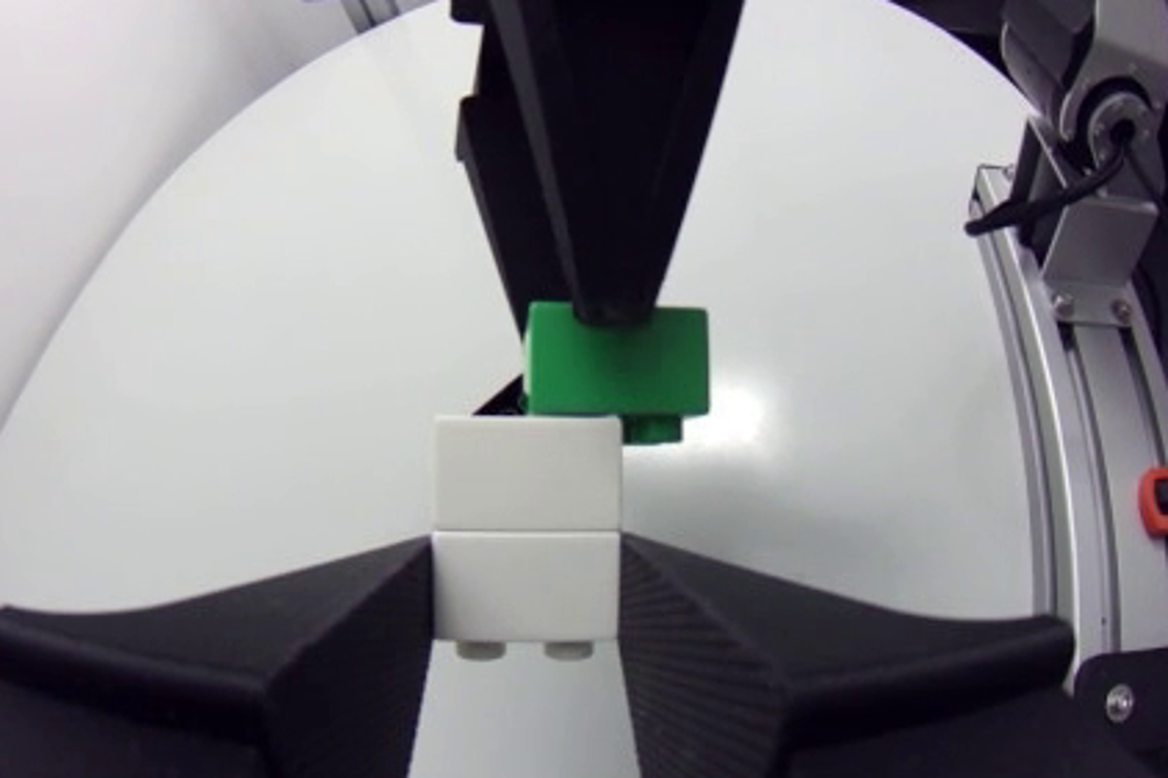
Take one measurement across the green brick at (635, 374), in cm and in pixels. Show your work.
Actual size ≈ 3.3 cm
Opposite edges: (525, 370), (711, 378)
Size in pixels = √((711 − 525)² + (378 − 370)²) = 186 px
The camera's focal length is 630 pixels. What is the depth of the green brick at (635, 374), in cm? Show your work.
Depth = focal length × actual size ÷ size in pixels = 630 × 3.3 ÷ 186 = 11.2 cm
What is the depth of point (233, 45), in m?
0.82
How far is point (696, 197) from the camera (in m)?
0.38
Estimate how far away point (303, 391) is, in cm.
38.5
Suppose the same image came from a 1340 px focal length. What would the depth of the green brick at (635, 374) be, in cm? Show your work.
Depth = focal length × actual size ÷ size in pixels = 1340 × 3.3 ÷ 186 = 23.8 cm
